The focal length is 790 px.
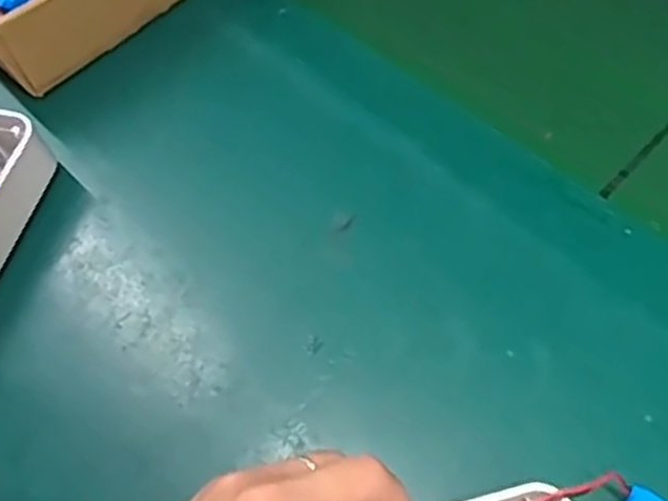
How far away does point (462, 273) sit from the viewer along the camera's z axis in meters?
0.426

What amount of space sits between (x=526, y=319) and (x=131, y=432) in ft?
0.677

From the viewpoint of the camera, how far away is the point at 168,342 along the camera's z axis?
1.404 feet

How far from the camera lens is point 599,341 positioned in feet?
1.301

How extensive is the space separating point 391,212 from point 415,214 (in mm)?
14

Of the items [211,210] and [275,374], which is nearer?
[275,374]

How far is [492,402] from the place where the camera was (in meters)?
0.394

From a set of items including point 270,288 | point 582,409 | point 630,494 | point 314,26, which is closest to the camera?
point 630,494

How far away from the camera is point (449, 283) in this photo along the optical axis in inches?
16.73

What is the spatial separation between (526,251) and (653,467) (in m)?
0.120

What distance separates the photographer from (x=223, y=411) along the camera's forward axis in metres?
0.409

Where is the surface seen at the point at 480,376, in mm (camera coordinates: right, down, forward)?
(73, 61, 401)

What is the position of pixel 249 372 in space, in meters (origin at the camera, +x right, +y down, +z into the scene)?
(-0.043, 0.062, 0.418)

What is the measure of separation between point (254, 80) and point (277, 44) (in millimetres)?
37

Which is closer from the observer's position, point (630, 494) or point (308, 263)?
point (630, 494)

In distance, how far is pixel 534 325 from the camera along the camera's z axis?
407mm

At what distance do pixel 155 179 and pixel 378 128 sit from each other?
140 mm

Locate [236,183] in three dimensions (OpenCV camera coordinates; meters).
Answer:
(-0.057, -0.040, 0.467)

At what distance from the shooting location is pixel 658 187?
450 mm

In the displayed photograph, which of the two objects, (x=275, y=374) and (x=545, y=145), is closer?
(x=275, y=374)

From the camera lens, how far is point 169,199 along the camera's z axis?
470 millimetres

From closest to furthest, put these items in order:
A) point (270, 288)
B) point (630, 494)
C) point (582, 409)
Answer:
point (630, 494)
point (582, 409)
point (270, 288)

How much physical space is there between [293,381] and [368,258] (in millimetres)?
77
